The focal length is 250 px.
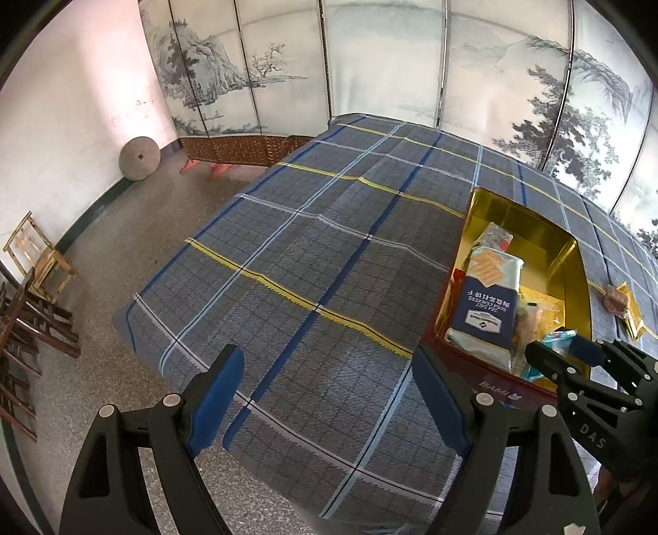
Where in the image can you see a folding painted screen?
(369,61)

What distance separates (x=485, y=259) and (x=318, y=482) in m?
0.236

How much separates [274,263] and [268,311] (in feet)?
0.195

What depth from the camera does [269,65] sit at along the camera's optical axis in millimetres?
893

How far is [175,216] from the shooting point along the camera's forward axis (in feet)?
4.730

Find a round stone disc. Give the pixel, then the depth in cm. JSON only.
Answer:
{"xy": [139, 158], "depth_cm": 177.2}

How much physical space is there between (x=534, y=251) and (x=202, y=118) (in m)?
1.900

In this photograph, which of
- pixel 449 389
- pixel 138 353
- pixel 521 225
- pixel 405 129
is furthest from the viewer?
pixel 405 129

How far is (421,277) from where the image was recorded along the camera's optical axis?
0.824ft

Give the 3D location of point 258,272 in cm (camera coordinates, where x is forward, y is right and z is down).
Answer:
(26.8, -7.6, -0.8)

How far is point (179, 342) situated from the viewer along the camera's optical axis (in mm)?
219

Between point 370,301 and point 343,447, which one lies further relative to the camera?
point 370,301

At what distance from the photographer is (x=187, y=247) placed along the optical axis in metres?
0.303

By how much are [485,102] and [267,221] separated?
97.3 cm

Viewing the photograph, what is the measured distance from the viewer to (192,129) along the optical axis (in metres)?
1.451

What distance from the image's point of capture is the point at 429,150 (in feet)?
1.420

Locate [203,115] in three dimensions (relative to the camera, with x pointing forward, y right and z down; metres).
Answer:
(1.300, -0.843, -1.117)

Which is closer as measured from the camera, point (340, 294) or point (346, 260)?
point (340, 294)

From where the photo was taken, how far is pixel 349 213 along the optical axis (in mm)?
318

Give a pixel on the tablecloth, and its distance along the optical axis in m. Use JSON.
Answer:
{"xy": [308, 246], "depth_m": 0.285}
